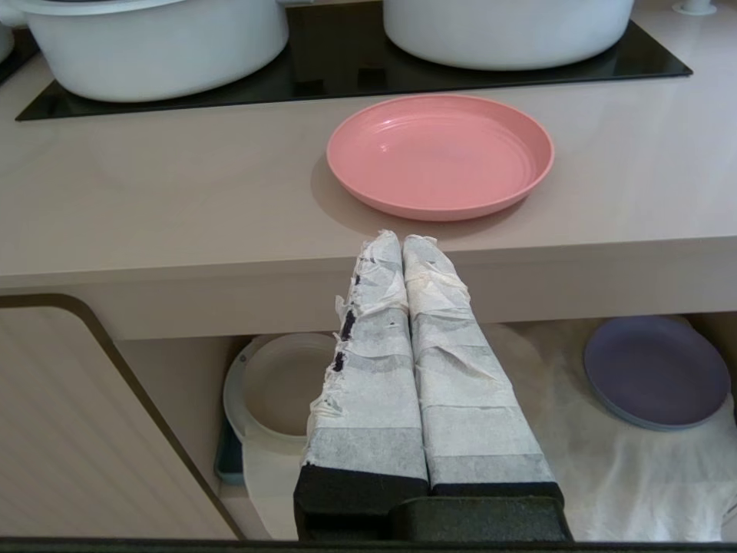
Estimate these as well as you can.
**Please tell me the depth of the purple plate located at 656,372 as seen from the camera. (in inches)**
30.0

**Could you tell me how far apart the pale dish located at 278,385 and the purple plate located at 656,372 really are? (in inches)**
23.1

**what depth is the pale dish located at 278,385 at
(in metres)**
0.801

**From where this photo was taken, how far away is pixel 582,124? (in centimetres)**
51.7

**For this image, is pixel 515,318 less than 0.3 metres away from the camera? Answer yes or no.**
no

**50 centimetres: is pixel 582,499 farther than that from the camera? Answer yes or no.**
yes

